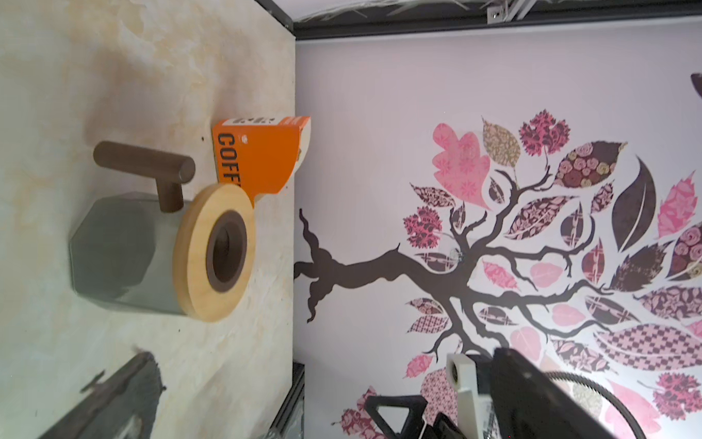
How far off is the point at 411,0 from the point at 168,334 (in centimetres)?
69.2

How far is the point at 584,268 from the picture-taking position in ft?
2.400

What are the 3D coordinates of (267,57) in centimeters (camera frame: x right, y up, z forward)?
(-14.3, 26.0, 55.4)

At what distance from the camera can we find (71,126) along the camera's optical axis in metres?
0.237

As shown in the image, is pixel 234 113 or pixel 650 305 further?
pixel 650 305

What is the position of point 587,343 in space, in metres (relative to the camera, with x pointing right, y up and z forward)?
(0.461, -0.221, 0.757)

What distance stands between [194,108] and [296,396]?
0.685 meters

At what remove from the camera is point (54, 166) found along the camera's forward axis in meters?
0.228

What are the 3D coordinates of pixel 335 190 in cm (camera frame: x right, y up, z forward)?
(-3.8, 6.7, 78.6)

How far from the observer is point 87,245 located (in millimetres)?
249

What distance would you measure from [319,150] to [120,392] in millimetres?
722

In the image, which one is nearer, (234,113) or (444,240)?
(234,113)

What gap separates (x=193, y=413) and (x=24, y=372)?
24.6 centimetres

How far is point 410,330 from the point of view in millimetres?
814

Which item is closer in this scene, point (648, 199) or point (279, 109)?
point (279, 109)

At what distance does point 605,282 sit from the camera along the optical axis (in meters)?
0.730

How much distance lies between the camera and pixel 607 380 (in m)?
0.764

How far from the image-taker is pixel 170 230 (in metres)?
0.239

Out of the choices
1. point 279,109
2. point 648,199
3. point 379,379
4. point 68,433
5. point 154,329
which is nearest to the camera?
point 68,433

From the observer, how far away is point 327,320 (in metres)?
0.845

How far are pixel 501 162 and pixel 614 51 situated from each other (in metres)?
0.268

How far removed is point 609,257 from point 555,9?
454mm

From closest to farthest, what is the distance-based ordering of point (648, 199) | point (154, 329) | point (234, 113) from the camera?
1. point (154, 329)
2. point (234, 113)
3. point (648, 199)
